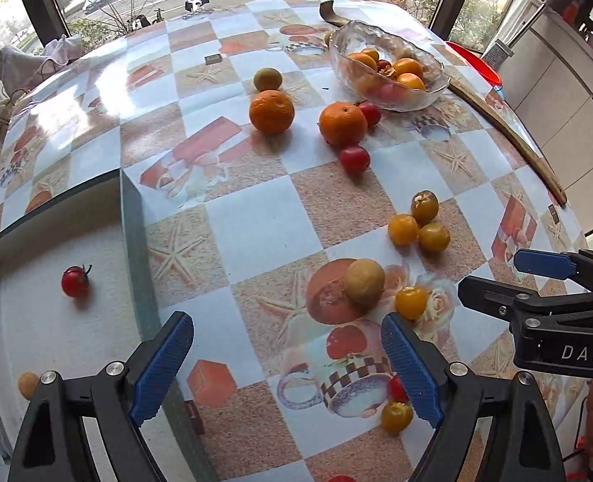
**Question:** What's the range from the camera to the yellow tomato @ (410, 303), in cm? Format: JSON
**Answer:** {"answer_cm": 15.2}

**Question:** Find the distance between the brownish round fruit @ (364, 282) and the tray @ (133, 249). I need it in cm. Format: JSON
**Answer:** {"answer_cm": 14.1}

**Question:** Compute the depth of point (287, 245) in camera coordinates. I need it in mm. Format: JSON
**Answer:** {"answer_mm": 174}

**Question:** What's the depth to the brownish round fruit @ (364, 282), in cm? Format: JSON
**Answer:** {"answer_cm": 14.7}

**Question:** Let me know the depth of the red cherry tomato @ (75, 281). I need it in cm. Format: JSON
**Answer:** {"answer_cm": 13.1}

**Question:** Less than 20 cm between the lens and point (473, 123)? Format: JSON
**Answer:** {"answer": false}

